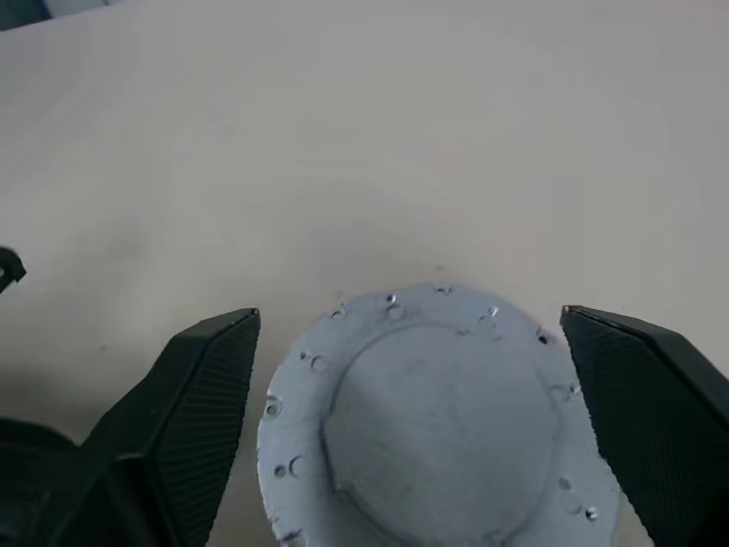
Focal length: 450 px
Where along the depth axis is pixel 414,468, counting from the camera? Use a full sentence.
Relative to the camera, pixel 414,468 sits at a depth of 10.9 centimetres.

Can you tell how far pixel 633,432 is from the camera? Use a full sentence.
From where the picture was taken, pixel 633,432 is about 7.4 centimetres away.

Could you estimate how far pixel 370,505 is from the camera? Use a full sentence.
The estimated depth of pixel 370,505 from the camera is 10.5 centimetres.

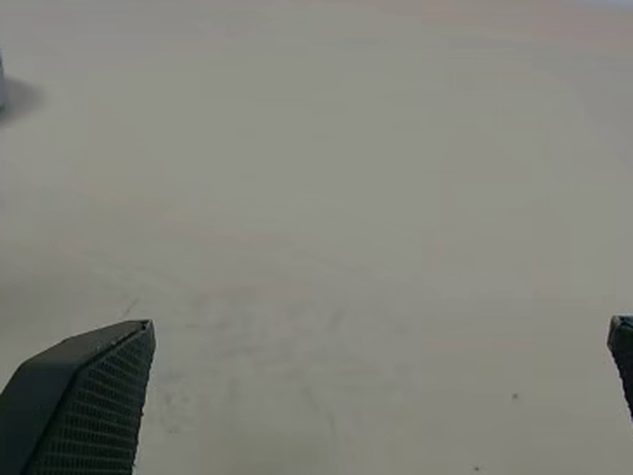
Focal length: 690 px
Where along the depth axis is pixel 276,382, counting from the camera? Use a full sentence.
Relative to the camera, pixel 276,382 sits at a depth of 21.3 centimetres.

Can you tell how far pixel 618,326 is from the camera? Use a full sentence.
From where the picture was taken, pixel 618,326 is about 10.2 centimetres away.

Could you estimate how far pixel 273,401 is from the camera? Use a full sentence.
The estimated depth of pixel 273,401 from the camera is 20.6 centimetres.

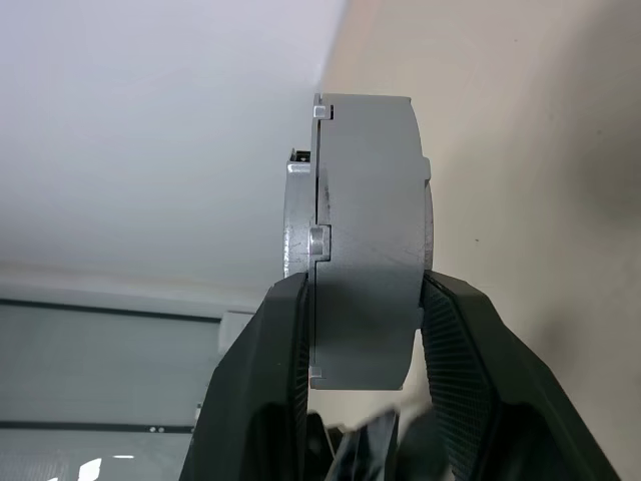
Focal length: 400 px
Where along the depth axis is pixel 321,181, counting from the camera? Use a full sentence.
Relative to the camera, pixel 321,181 sits at a depth of 9.6 centimetres.

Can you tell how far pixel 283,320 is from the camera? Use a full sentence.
From where the picture was taken, pixel 283,320 is about 7.3 centimetres away.

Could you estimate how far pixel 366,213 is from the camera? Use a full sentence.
The estimated depth of pixel 366,213 from the camera is 9.2 centimetres.

